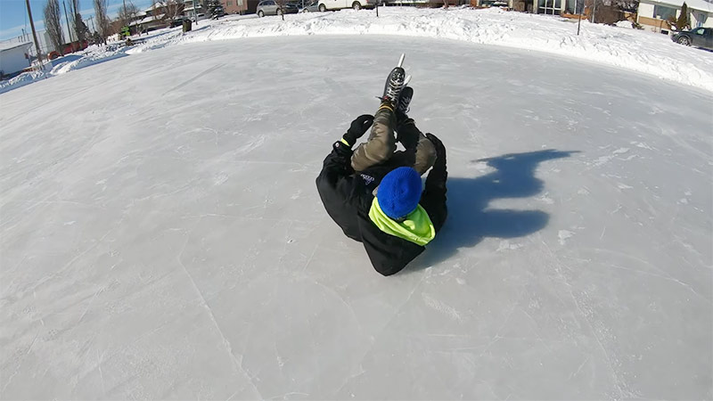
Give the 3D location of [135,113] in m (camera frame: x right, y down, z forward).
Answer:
(-2.40, -0.95, 5.16)

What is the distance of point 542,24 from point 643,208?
960 centimetres

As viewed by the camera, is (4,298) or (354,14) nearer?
(4,298)

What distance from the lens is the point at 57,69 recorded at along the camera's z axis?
35.8 feet

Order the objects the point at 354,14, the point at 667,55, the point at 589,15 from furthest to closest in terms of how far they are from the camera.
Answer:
the point at 589,15 > the point at 354,14 > the point at 667,55

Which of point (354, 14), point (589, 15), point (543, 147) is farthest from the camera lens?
point (589, 15)

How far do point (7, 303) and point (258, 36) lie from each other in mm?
11655

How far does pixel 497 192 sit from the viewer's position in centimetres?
291

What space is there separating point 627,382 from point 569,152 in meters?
2.15

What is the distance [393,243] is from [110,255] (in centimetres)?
162

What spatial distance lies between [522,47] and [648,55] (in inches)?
83.2

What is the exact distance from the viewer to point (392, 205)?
1885 millimetres

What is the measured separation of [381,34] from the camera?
443 inches

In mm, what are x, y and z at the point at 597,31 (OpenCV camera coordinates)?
(5472, -3834, 10758)

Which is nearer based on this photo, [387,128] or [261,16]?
[387,128]

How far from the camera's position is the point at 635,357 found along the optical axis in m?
1.79

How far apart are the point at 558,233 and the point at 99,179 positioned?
126 inches

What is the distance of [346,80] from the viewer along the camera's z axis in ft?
19.3

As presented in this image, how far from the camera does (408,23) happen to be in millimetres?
11453

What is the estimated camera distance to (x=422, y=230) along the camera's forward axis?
6.64 feet

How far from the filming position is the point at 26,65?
27141 mm

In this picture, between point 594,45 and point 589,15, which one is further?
point 589,15

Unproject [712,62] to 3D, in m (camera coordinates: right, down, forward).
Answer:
(5.10, -1.97, 6.79)
